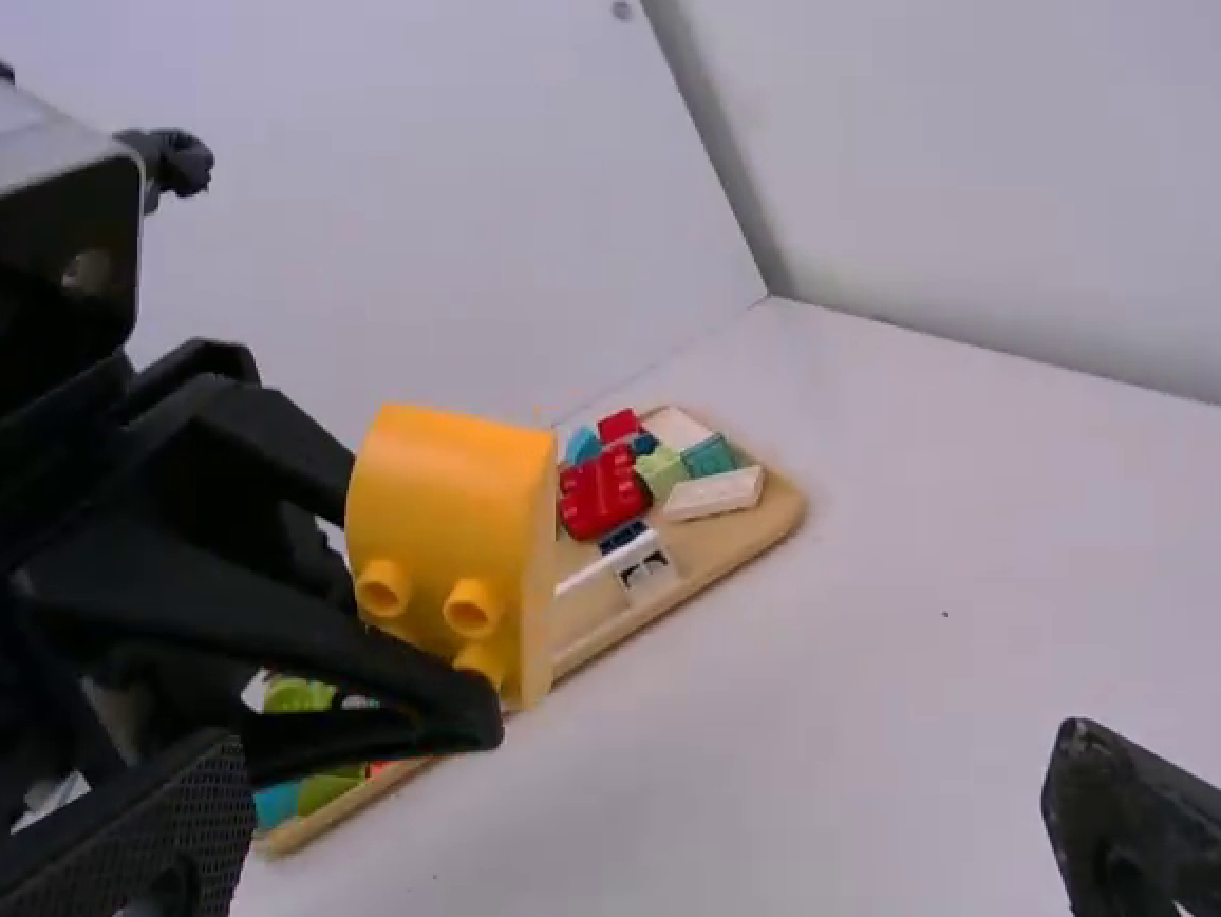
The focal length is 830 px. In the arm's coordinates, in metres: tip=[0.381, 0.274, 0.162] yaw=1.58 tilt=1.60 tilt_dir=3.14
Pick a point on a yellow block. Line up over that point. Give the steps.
Yellow block: pixel (451, 516)
Spot straight below the gripper: below the picture
Offset right in the picture ≈ -0.026 m
Offset up in the picture ≈ 0.048 m
Picture right, in the arm's axes = (cos(yaw), sin(yaw)) = (cos(1.58), sin(1.58)) = (-0.009, 1.000)
Picture up, in the arm's axes = (-sin(yaw), cos(yaw)) = (-1.000, -0.009)
Move = offset right * picture right + offset up * picture up = -0.026 * (-0.009, 1.000) + 0.048 * (-1.000, -0.009) = (-0.048, -0.026) m
Target = tip + move = (0.381, 0.274) + (-0.048, -0.026) = (0.333, 0.248) m
Length of the move = sqrt((-0.048)^2 + (-0.026)^2) = 0.055 m
Lined up before moving (within 0.02 m)? 0.055 >= 0.02, so no
